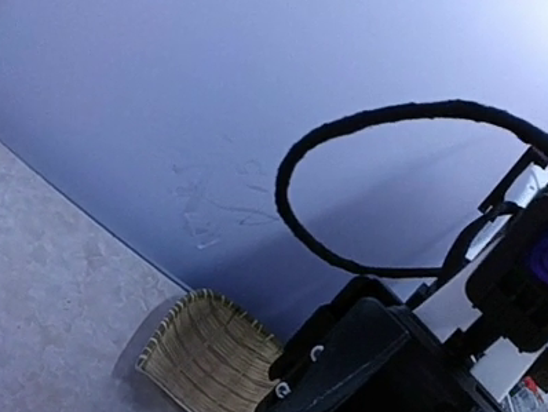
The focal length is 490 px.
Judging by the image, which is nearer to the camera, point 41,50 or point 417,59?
point 417,59

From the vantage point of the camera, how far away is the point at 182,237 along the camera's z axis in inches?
28.29

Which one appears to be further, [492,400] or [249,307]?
[249,307]

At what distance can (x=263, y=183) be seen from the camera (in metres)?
0.681

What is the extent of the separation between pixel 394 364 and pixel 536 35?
1.941ft

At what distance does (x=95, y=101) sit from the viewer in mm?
683

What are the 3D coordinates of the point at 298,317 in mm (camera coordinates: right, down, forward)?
(36, 169, 726)

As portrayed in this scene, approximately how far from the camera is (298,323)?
2.388 ft

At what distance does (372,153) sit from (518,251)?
52.4 centimetres

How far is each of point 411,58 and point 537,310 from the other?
0.537m

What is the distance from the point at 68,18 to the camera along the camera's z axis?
2.152ft

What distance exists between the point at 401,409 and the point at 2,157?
0.630 metres

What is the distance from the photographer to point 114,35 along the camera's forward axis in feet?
2.147

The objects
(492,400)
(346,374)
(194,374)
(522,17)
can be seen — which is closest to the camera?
(346,374)

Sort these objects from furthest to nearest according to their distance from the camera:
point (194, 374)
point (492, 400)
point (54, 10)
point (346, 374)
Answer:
point (54, 10)
point (194, 374)
point (492, 400)
point (346, 374)

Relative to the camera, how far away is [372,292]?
0.187m

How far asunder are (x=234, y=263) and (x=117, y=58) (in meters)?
0.349

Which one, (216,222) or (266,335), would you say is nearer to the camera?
(266,335)

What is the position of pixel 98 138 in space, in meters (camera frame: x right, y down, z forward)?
(-0.264, -0.103, 0.698)

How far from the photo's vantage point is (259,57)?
0.637 metres

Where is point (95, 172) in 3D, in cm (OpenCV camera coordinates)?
(-27.3, -5.3, 71.2)

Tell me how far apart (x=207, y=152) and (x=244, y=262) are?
17.0 centimetres

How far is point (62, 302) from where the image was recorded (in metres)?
0.472
